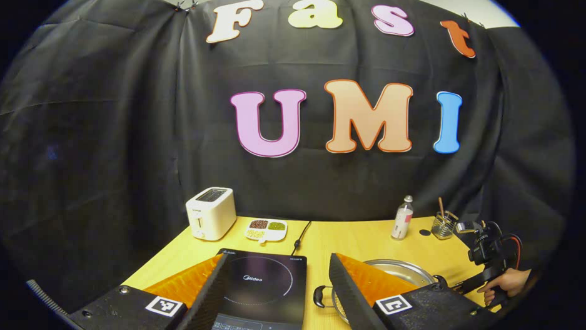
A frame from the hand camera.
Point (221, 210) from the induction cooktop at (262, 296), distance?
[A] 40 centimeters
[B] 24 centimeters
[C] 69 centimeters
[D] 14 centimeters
A
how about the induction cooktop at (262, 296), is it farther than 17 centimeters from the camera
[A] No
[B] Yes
B
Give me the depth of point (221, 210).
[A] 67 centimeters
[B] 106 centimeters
A
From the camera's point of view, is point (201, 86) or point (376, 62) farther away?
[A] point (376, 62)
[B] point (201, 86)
B
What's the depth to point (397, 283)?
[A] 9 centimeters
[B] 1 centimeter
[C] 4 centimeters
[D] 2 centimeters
A
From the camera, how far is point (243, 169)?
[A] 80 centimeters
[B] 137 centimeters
A
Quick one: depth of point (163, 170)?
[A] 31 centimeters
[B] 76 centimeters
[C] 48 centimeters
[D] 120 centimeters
B
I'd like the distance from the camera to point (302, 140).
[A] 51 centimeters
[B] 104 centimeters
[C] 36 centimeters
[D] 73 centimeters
D
